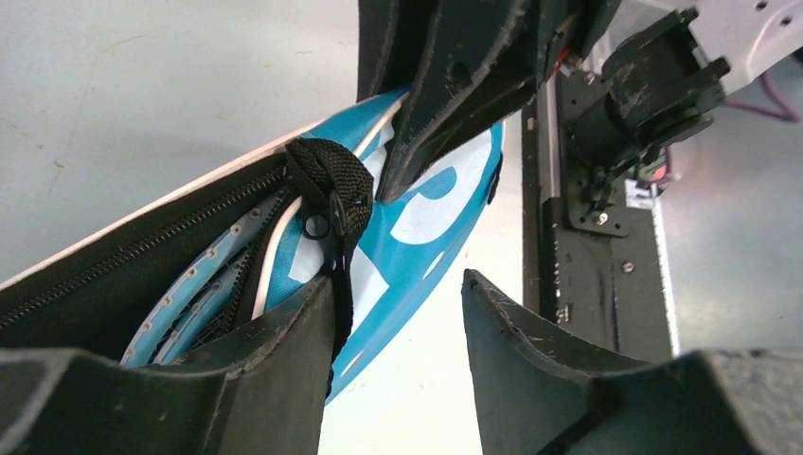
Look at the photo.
<question>Does the right side of the frame lie nearer to the zipper at column 272, row 177 than the left side does?</question>
<answer>No.</answer>
<question>Which way should the camera pan to push the zipper at column 272, row 177 further from the centre of the view, left or right?</question>
<answer>Right.</answer>
